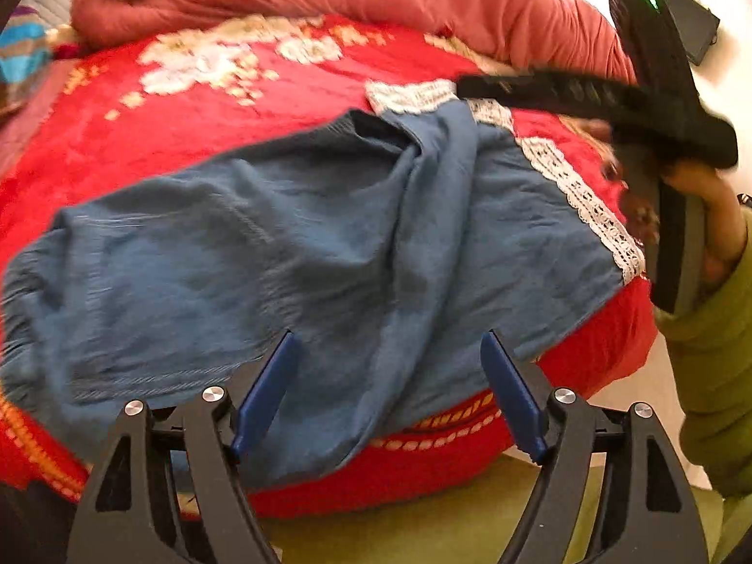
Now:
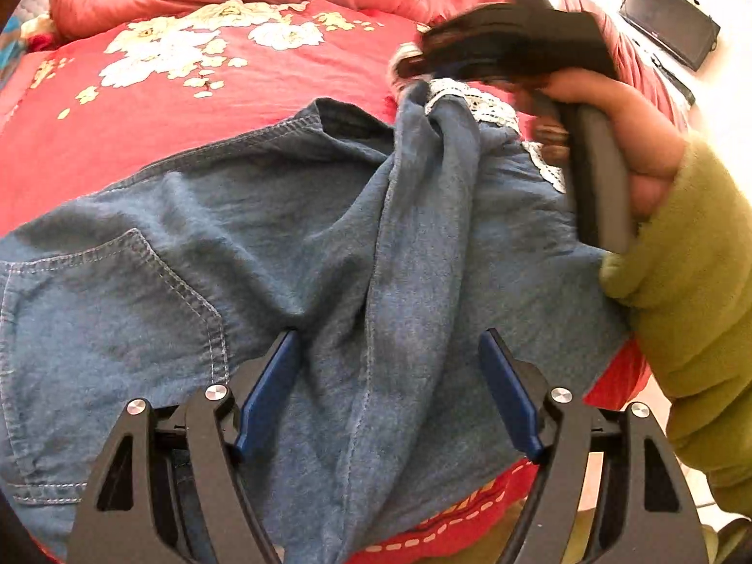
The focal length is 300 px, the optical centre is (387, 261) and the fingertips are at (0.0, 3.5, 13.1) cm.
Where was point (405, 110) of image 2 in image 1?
[416, 116]
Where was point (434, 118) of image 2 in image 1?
[439, 122]
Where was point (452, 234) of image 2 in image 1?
[455, 211]
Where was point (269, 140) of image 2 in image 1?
[314, 138]
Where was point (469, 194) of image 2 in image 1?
[469, 180]
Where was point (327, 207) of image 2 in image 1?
[357, 188]
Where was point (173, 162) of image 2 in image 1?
[234, 154]
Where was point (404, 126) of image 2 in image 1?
[415, 129]
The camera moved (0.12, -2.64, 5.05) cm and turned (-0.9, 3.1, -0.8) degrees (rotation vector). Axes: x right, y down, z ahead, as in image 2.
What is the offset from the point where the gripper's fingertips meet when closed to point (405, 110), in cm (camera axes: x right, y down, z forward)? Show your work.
Match in image 1: (416, 116)
Lens distortion: small
Corrected for the turn = (416, 116) rotated by (0.9, -3.1, 0.8) degrees = (402, 111)
Parallax in x = 402 − 405 = -3 px, too small to triangulate
Depth by eye ≈ 18.1 cm
Right of the camera ≈ 1.1 cm
Down from the camera ≈ -10.0 cm
Offset = (right, down, depth) − fingertips = (1.1, -10.0, 18.1) − (0.0, 3.5, 13.1) = (1.1, -13.5, 5.0) cm
Between the fingers? no
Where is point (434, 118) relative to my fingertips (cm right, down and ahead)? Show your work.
Match in image 1: (439, 122)
Lens distortion: small
Corrected for the turn = (439, 122) rotated by (0.9, -3.1, 0.8) degrees = (425, 118)
Parallax in x = 425 − 434 = -9 px, too small to triangulate
Depth by eye ≈ 19.5 cm
Right of the camera ≈ 3.3 cm
Down from the camera ≈ -10.1 cm
Offset = (right, down, depth) − fingertips = (3.3, -10.1, 19.5) − (0.0, 3.5, 13.1) = (3.3, -13.6, 6.4) cm
Between the fingers? no
